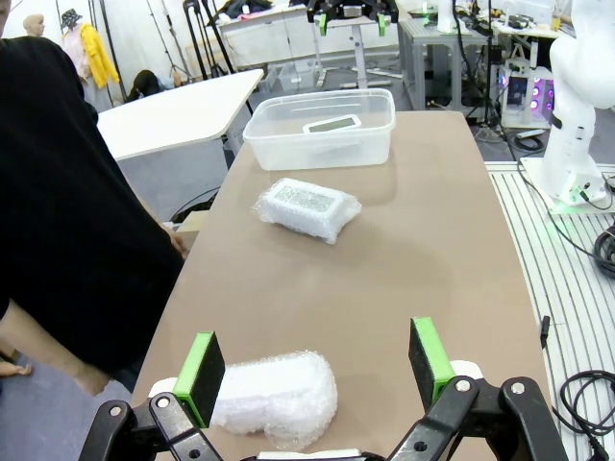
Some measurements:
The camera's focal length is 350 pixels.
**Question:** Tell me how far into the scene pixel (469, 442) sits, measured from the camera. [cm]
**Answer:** 33.7 centimetres

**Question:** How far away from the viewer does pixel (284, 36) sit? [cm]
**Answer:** 370.0 centimetres

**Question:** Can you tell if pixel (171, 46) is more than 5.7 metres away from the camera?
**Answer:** nope

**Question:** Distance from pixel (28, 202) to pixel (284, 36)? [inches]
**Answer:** 159.4 inches

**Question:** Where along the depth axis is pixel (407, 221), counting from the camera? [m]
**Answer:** 0.611 metres

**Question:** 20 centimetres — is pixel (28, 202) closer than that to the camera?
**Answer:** nope

